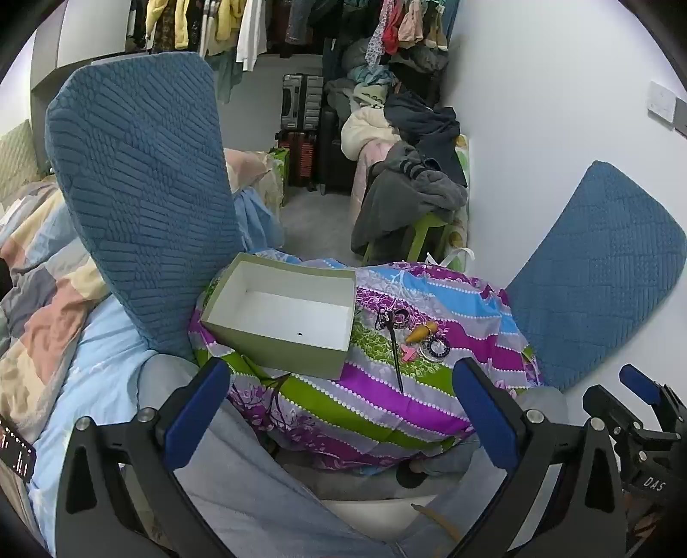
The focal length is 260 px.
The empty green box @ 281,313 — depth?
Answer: About 54.1 cm
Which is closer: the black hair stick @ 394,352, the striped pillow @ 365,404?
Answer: The striped pillow
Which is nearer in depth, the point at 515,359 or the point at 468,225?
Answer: The point at 515,359
